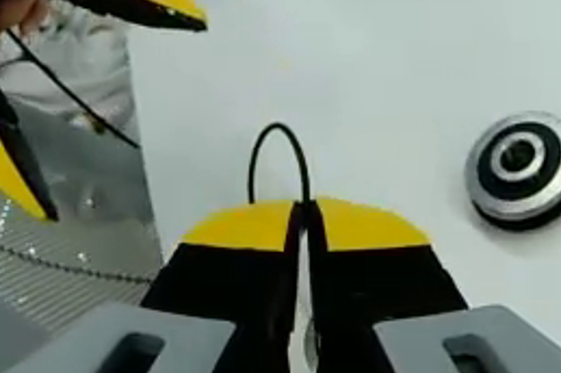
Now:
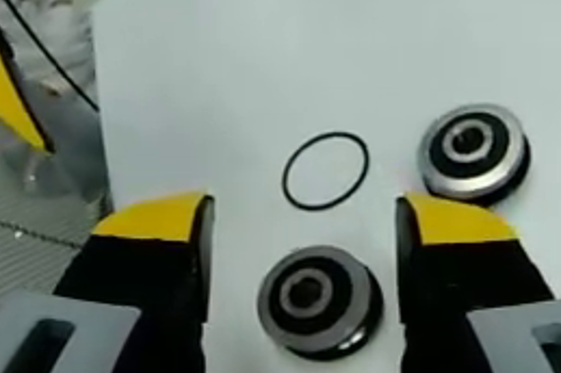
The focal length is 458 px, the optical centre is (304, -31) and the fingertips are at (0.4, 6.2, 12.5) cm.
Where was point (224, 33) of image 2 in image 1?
[260, 55]
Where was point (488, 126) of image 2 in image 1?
[538, 138]
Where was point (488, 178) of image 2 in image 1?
[540, 198]
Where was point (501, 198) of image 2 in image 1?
[555, 217]
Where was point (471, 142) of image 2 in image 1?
[520, 157]
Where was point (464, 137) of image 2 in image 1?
[513, 153]
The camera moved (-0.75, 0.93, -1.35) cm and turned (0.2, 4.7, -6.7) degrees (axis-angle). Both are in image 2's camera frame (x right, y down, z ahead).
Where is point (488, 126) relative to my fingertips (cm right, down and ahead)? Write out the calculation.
Match in image 1: (538, 138)
Lens distortion: too large to triangulate
Depth by eye ≈ 15.5 cm
Right of the camera ≈ 6.9 cm
Down from the camera ≈ 5.9 cm
Offset = (right, down, depth) - fingertips = (6.9, 5.9, 15.5) - (0.4, 6.2, 12.5) = (6.5, -0.3, 3.0) cm
Between the fingers? no
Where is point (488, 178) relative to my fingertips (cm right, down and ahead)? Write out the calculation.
Match in image 1: (540, 198)
Lens distortion: too large to triangulate
Depth by eye ≈ 13.9 cm
Right of the camera ≈ 6.4 cm
Down from the camera ≈ 7.3 cm
Offset = (right, down, depth) - fingertips = (6.4, 7.3, 13.9) - (0.4, 6.2, 12.5) = (6.0, 1.1, 1.4) cm
Between the fingers? no
